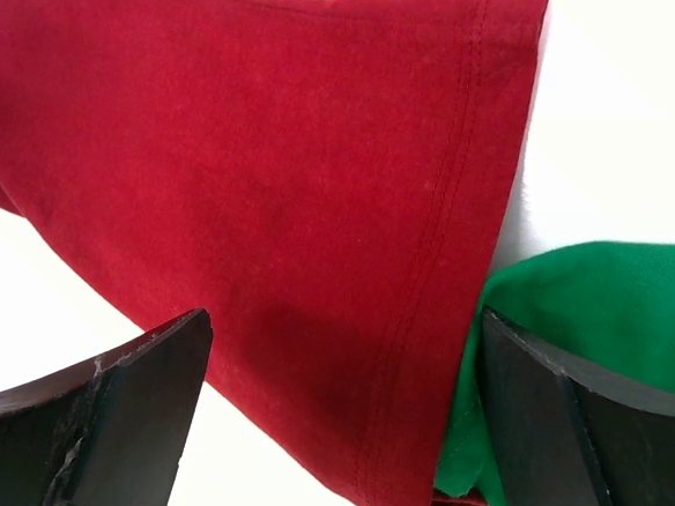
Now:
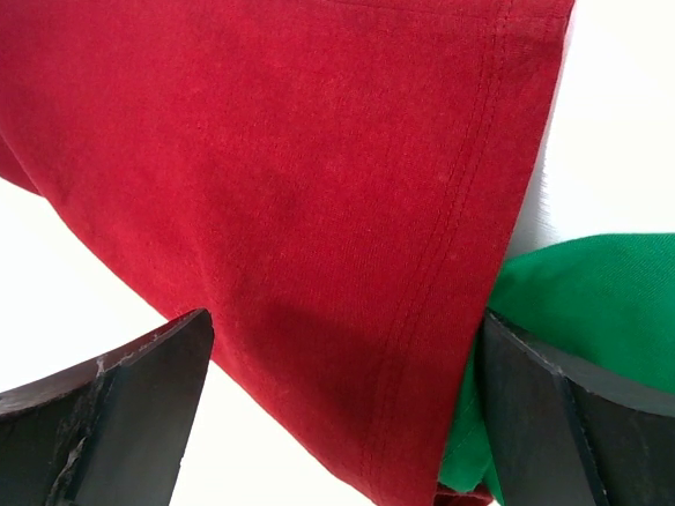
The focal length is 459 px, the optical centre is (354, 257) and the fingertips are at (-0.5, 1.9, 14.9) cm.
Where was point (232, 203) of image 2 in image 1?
[220, 218]
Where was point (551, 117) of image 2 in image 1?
[530, 120]
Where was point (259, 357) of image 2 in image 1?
[249, 370]
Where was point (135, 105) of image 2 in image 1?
[117, 123]
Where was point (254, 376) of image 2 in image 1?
[244, 390]
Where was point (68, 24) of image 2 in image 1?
[48, 45]
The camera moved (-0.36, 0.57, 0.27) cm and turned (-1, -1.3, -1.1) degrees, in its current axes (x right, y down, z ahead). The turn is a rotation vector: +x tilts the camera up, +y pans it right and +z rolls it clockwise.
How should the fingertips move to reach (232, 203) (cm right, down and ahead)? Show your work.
Match in image 1: (220, 218)
Lens distortion: small
Without the rotation = (220, 218) rotated by (1, 1.3, 1.1) degrees = (232, 208)
Disparity in y = 208 - 203 = 5 px, too small to triangulate
Depth ≈ 18.0 cm
Right of the camera = (x - centre x) · depth / focal length = (232 - 354) · 18.0 / 459 = -4.8 cm
Down from the camera = (y - centre y) · depth / focal length = (203 - 257) · 18.0 / 459 = -2.1 cm
From the fingertips = (right, down, depth) - fingertips = (-4.8, -2.1, 18.0) - (-0.5, 1.9, 14.9) = (-4.3, -4.0, 3.1) cm
Is that point where the fingertips would close? no
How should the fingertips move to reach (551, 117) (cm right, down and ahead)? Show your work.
Match in image 1: (530, 120)
Lens distortion: small
Without the rotation = (530, 120) rotated by (1, 1.3, 1.1) degrees = (546, 113)
Disparity in x = 546 - 551 = -5 px, too small to triangulate
Depth ≈ 14.1 cm
Right of the camera = (x - centre x) · depth / focal length = (551 - 354) · 14.1 / 459 = 6.1 cm
Down from the camera = (y - centre y) · depth / focal length = (117 - 257) · 14.1 / 459 = -4.3 cm
From the fingertips = (right, down, depth) - fingertips = (6.1, -4.3, 14.1) - (-0.5, 1.9, 14.9) = (6.6, -6.2, -0.8) cm
Is that point where the fingertips would close? no
